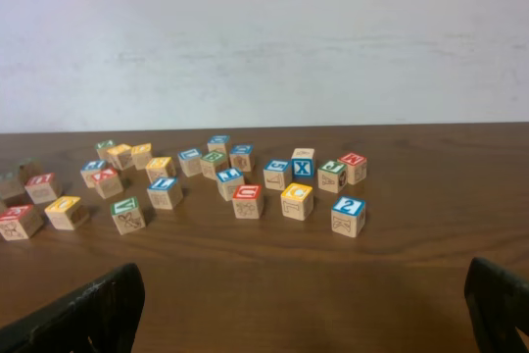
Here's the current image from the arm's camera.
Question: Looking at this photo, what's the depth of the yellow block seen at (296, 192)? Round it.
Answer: Around 37 centimetres.

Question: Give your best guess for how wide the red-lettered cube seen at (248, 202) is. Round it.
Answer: Around 3 centimetres.

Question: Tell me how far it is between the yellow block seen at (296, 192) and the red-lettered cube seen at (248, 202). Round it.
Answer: Around 6 centimetres.

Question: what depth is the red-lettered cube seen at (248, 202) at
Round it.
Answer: Around 38 centimetres.

